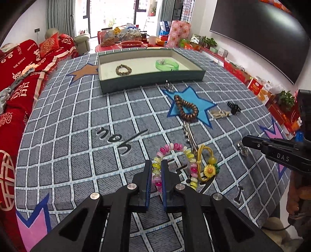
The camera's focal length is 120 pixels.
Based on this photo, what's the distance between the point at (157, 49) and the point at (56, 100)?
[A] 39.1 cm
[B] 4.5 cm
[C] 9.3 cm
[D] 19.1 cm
A
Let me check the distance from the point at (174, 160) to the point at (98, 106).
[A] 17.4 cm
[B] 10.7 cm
A
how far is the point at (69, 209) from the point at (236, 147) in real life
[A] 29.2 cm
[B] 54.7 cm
A
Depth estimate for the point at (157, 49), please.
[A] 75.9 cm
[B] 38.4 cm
B
